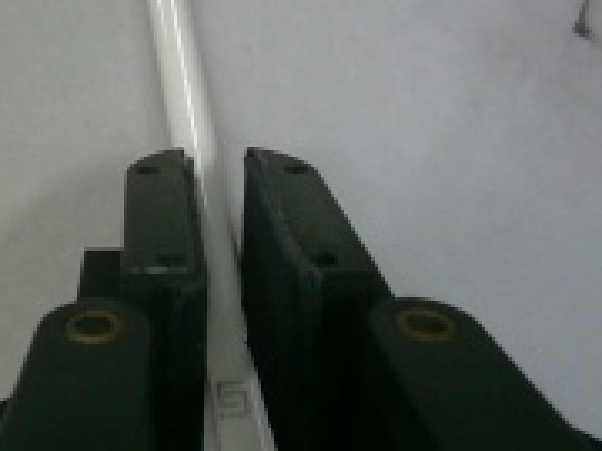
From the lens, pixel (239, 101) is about 0.115 m away.
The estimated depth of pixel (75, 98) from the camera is 0.112 m.
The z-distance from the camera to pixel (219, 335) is 0.092 m.
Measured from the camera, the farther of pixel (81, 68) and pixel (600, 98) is pixel (600, 98).
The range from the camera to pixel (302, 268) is 0.076 m.
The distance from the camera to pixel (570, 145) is 0.132 m.
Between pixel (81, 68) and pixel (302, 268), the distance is 0.059 m.
